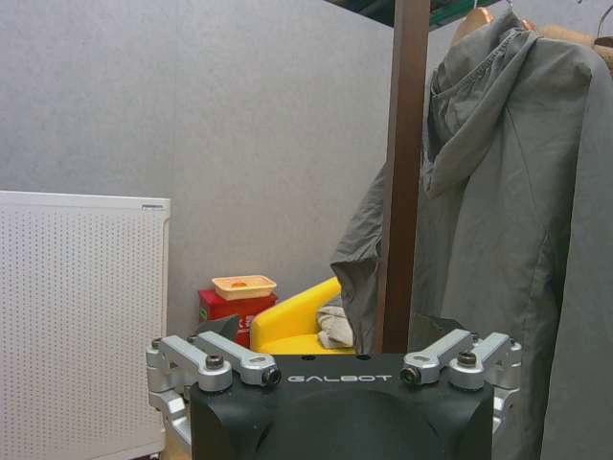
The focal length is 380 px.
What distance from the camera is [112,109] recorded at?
162.8 centimetres

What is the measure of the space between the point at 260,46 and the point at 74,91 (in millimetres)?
903

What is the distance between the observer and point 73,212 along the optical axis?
1.197 m

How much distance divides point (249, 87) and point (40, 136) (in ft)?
3.138

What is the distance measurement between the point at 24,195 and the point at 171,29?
1046 millimetres

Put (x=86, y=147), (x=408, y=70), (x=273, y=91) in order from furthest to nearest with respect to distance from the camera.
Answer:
(x=273, y=91), (x=86, y=147), (x=408, y=70)

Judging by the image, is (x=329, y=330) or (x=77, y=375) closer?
(x=77, y=375)

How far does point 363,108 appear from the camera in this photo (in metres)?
2.313

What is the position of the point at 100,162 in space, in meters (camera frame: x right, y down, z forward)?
(-0.901, -0.318, 1.622)

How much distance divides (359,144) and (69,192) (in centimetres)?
156.7

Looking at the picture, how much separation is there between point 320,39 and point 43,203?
64.78 inches

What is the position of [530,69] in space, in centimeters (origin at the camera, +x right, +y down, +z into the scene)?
(21.3, -16.0, 35.9)

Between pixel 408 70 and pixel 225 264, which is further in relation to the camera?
pixel 225 264

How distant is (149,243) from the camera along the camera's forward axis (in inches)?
52.36

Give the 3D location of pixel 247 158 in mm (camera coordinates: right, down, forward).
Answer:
(-316, -402, 1969)

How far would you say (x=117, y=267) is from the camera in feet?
4.202

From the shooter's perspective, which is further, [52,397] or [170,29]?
[170,29]

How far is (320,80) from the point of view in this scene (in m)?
2.139

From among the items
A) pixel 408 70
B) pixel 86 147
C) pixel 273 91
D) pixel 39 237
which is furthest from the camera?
pixel 273 91

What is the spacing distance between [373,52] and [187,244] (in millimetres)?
1602

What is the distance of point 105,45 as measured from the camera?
1587 mm

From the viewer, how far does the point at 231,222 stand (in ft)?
6.425

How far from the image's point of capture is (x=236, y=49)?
1875mm
